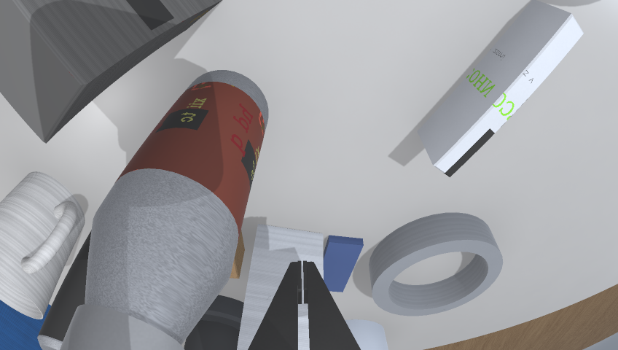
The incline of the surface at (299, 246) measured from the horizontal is 90°.
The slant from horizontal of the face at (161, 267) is 70°.
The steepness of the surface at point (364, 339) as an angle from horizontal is 85°.
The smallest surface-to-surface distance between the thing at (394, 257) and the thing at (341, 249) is 1.1 cm.
